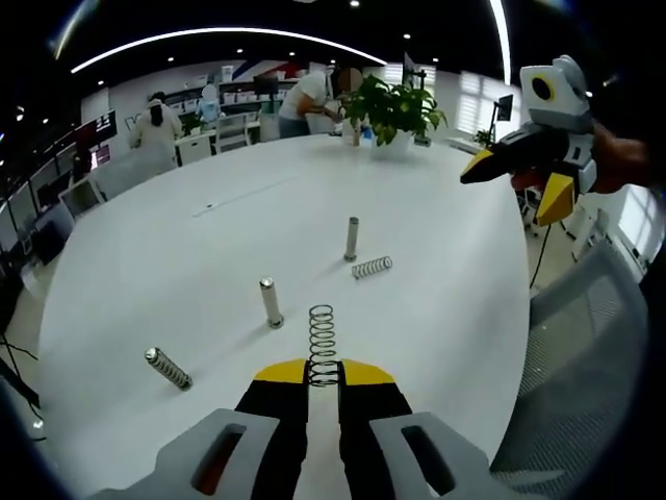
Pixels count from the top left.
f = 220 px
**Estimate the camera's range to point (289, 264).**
Around 0.279 meters

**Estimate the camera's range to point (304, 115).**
Around 1.346 meters

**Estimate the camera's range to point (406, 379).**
Around 0.164 meters

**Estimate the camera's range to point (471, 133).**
Around 3.697 meters

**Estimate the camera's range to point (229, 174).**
Around 0.589 meters

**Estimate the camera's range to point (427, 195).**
Around 0.488 meters

